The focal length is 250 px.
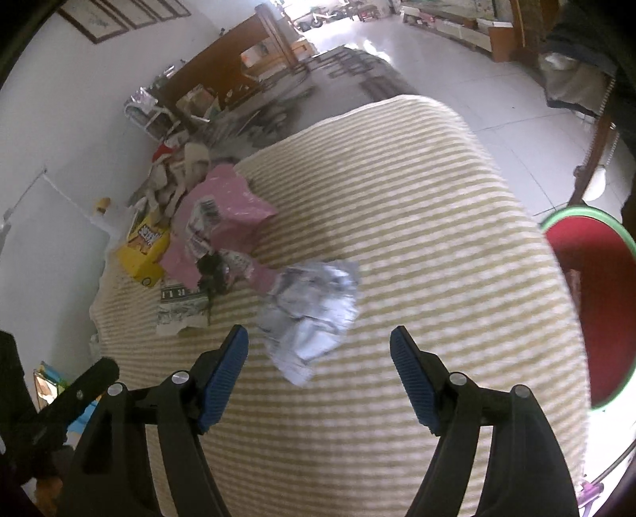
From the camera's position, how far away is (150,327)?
29.4cm

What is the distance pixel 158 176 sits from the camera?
6.95 inches

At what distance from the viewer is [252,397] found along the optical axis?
0.18m

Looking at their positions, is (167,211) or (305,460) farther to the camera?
(167,211)

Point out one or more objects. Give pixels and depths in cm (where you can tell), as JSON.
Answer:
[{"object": "red bin", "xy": [596, 278]}, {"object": "crumpled silvery paper ball", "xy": [313, 310], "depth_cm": 13.9}]

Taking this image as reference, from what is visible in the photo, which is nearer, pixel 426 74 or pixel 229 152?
pixel 229 152

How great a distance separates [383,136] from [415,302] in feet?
0.57

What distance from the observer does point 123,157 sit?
679mm

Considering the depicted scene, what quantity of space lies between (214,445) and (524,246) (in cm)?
32.0

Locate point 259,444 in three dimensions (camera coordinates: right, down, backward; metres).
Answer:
(-0.050, 0.149, -0.162)

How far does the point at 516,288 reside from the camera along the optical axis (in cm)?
12.3

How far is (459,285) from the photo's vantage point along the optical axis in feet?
0.47

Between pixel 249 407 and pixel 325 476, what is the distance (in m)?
0.09

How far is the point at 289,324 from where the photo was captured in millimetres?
142

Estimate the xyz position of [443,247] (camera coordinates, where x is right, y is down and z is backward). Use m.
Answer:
(0.090, -0.015, -0.159)

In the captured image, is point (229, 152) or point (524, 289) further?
point (229, 152)

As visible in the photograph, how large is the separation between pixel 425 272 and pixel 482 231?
0.181 ft

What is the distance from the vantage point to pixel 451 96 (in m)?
1.13
